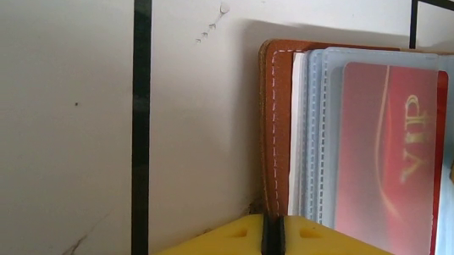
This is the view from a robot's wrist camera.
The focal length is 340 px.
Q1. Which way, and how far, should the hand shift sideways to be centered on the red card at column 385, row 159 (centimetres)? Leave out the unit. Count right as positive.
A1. 3.6

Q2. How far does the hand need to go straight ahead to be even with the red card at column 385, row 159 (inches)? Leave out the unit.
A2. 0.8

